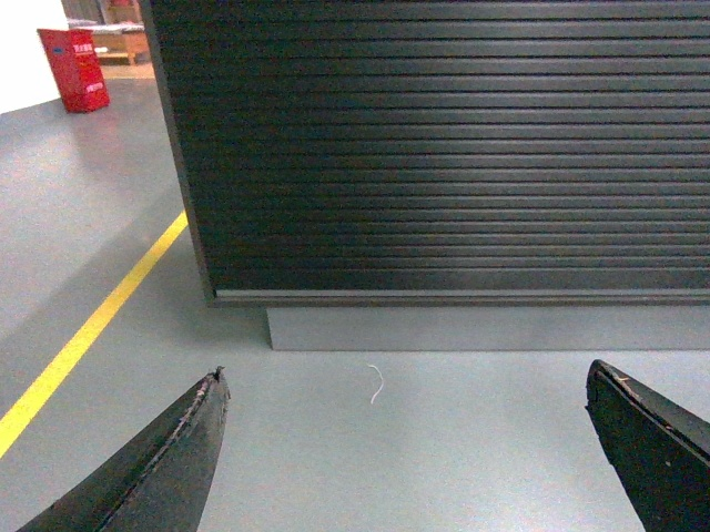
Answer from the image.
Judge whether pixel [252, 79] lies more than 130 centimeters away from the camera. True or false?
False.
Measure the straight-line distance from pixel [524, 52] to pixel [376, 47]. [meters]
About 0.202 meters apart.
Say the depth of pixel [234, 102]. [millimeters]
Its depth is about 636 millimeters.
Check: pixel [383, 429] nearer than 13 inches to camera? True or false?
False.
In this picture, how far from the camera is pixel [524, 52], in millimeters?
603 millimeters from the camera.
